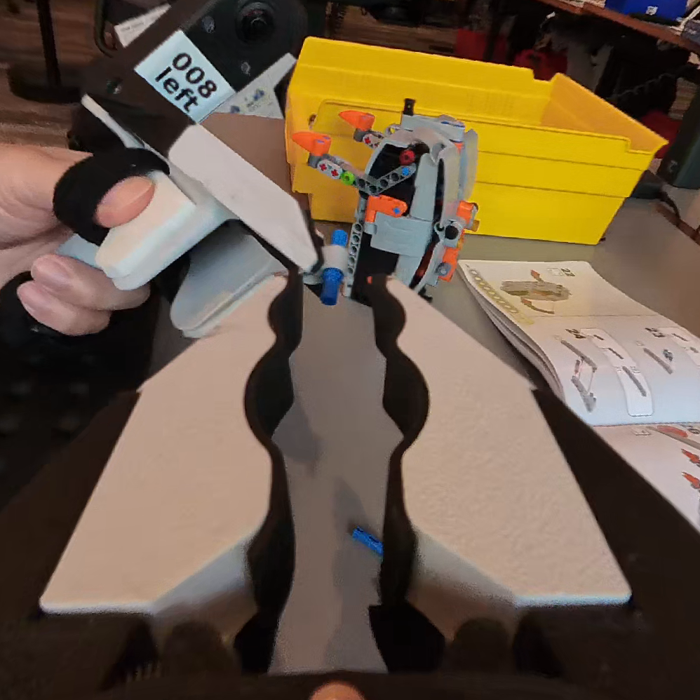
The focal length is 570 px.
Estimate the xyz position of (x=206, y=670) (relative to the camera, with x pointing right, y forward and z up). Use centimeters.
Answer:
(-1.4, 5.8, -3.2)

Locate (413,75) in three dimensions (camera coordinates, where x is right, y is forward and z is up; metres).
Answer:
(0.066, 0.580, 0.290)

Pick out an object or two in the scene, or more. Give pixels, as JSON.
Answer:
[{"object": "yellow bin", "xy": [475, 149]}, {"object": "loose blue pin", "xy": [366, 540]}]

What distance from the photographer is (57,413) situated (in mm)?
244

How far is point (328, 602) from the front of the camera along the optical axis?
22.2 centimetres

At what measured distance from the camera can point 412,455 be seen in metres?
0.084

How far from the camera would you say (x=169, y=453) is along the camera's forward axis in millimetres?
84

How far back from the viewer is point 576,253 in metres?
0.499

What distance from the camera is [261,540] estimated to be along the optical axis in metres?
0.072

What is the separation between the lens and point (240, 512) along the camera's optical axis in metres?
0.075

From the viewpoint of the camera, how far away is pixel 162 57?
24.7 cm
